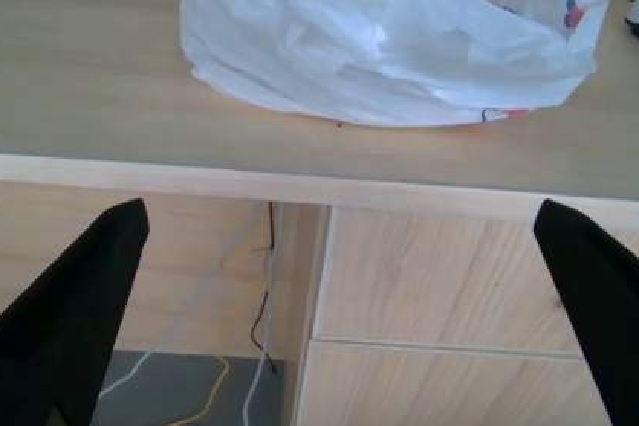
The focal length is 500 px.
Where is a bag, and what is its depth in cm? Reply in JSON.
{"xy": [367, 37], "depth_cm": 22.9}
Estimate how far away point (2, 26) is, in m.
0.381
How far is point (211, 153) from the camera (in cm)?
27.7
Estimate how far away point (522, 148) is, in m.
0.306
